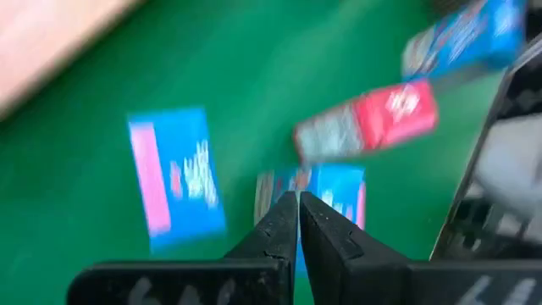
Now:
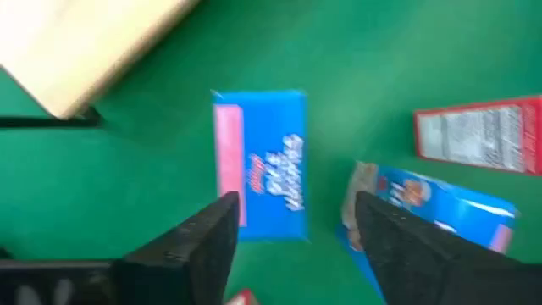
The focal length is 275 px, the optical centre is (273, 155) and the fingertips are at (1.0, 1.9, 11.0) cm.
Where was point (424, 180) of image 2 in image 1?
[309, 168]
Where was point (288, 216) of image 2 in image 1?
[207, 210]
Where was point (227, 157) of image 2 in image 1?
[146, 168]
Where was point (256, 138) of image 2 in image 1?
[170, 148]
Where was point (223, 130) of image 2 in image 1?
[140, 146]
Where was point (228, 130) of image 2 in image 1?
[144, 146]
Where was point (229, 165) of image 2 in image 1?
[149, 175]
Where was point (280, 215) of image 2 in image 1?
[200, 211]
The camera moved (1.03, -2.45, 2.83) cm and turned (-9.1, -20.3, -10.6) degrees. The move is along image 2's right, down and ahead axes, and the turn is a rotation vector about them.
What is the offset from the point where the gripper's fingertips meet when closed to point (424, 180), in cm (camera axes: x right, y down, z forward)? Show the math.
Same point in image 1: (309, 168)
Lens distortion: small
Without the rotation = (309, 168) rotated by (9.1, 20.3, 10.6) degrees = (418, 140)
Disparity in y = 140 - 180 = -40 px
Pixels from centre = 140 - 155 = -15 px
Depth = (focal length * move down - pixels from centre * move ahead) / disparity = (275 * (-2.45) - (-15) * 2.83) / (-40) = (-673.75 - (-42.45)) / (-40) = -631.3 / (-40) = 15.8 cm
Right of the camera = (x - centre x) * depth / focal length = (424 - 273) * 15.8 / 275 = 8.7 cm
Down from the camera = (y - centre y) * depth / focal length = (180 - 155) * 15.8 / 275 = 1.4 cm
Offset = (right, down, depth) - fingertips = (8.7, 1.4, 15.8) - (1.0, 1.9, 11.0) = (7.7, -0.5, 4.8) cm
Between the fingers? no
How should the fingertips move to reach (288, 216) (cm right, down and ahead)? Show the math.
Same point in image 1: (207, 210)
Lens distortion: small
Without the rotation = (207, 210) rotated by (9.1, 20.3, 10.6) degrees = (301, 161)
Disparity in y = 161 - 216 = -55 px
Pixels from centre = 161 - 155 = 6 px
Depth = (focal length * move down - pixels from centre * move ahead) / disparity = (275 * (-2.45) - 6 * 2.83) / (-55) = (-673.75 - 16.98) / (-55) = -690.73 / (-55) = 12.6 cm
Right of the camera = (x - centre x) * depth / focal length = (288 - 273) * 12.6 / 275 = 0.7 cm
Down from the camera = (y - centre y) * depth / focal length = (216 - 155) * 12.6 / 275 = 2.8 cm
Offset = (right, down, depth) - fingertips = (0.7, 2.8, 12.6) - (1.0, 1.9, 11.0) = (-0.3, 0.9, 1.6) cm
Between the fingers? maybe
